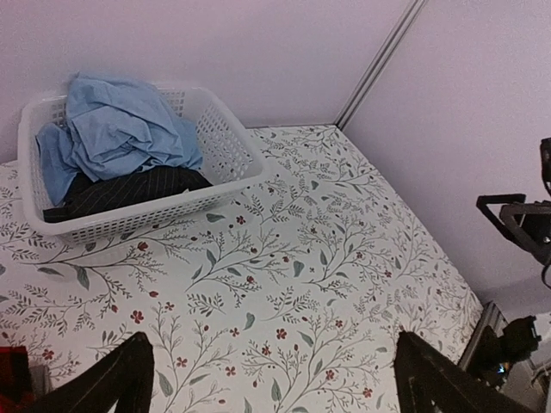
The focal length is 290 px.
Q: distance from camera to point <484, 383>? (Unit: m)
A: Estimated at 0.436 metres.
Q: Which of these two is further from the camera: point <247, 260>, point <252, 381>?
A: Point <247, 260> sits farther back.
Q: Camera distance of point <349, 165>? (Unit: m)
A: Roughly 0.758 metres.
